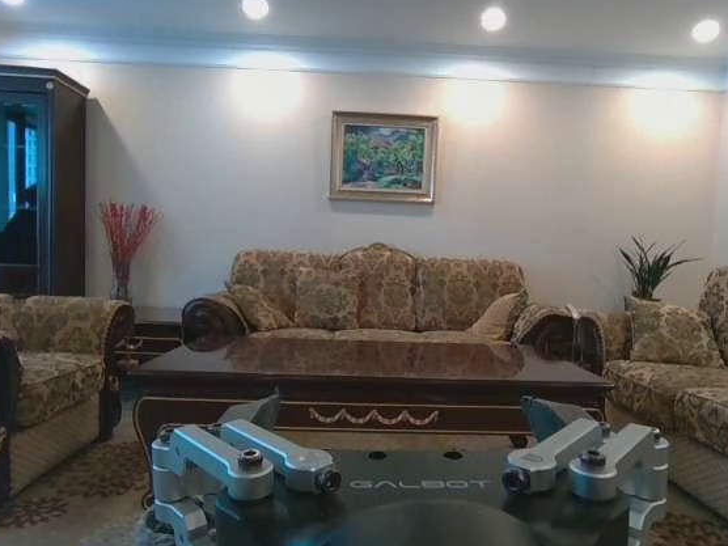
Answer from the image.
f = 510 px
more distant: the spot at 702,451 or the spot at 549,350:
spot at 549,350
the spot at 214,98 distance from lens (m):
3.84
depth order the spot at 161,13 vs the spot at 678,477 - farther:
spot at 161,13
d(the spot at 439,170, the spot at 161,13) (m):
2.19
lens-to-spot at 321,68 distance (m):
3.84
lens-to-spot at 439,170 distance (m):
3.87
